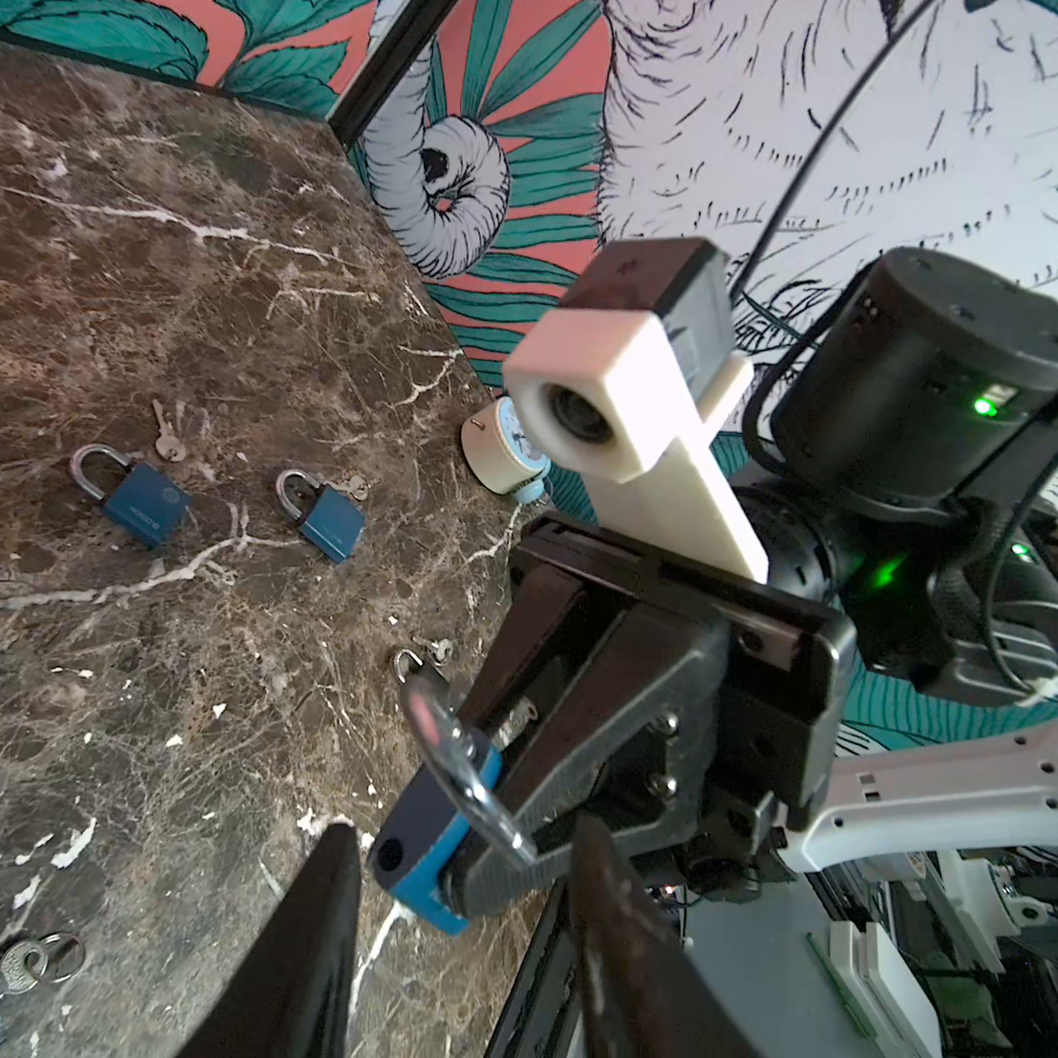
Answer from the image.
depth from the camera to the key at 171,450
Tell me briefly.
0.381 meters from the camera.
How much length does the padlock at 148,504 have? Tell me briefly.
Around 0.069 meters long.
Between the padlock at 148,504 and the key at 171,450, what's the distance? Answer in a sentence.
They're about 0.052 meters apart.
